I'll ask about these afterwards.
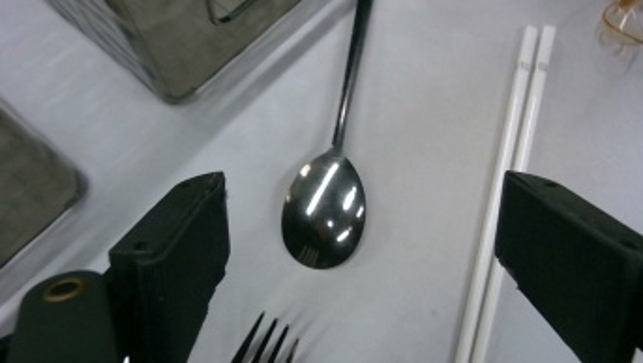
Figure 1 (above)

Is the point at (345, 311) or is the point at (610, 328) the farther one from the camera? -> point at (345, 311)
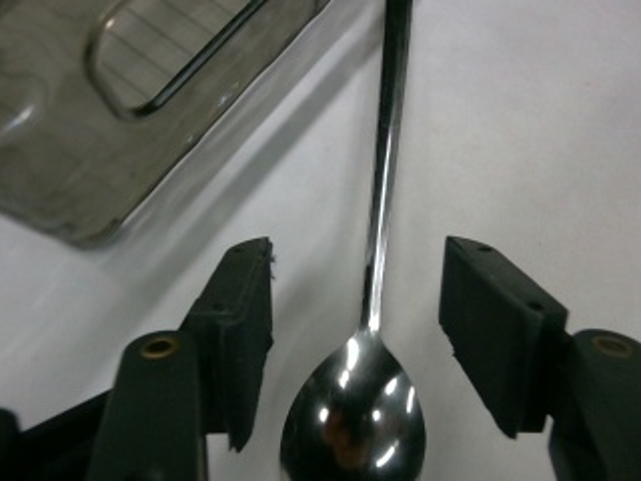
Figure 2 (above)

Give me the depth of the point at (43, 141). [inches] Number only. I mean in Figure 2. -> 3.3
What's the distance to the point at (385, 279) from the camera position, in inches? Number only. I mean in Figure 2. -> 5.2
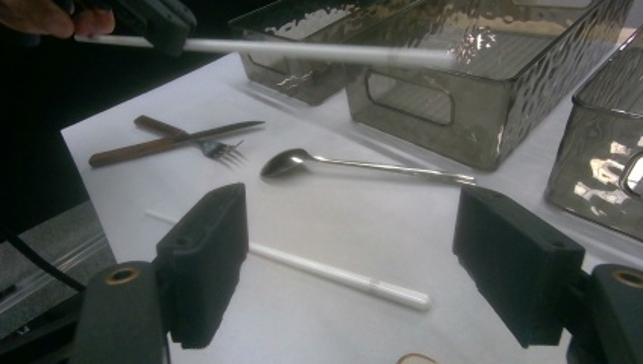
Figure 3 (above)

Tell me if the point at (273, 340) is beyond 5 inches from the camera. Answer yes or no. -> Yes
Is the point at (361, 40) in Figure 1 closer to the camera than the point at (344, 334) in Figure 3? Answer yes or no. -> No
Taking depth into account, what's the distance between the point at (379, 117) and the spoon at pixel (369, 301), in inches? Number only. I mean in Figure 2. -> 2.4
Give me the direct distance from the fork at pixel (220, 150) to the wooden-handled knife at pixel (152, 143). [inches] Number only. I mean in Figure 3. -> 3.5
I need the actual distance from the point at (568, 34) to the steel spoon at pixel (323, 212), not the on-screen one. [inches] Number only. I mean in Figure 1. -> 7.4
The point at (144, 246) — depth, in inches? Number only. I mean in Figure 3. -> 10.5
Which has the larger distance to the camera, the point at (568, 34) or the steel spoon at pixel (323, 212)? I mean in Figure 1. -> point at (568, 34)
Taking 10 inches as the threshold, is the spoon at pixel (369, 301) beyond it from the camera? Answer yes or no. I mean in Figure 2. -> No
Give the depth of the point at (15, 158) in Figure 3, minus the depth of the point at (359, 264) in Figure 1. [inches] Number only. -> 38.0
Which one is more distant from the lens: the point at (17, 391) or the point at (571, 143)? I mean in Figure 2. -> point at (571, 143)
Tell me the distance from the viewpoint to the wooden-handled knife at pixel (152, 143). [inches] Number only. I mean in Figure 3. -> 14.6
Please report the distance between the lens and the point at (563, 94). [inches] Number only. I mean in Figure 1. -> 8.7
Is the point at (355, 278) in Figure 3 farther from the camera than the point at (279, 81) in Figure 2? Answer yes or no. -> Yes
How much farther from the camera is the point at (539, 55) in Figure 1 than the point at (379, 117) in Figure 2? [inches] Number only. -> 3.3
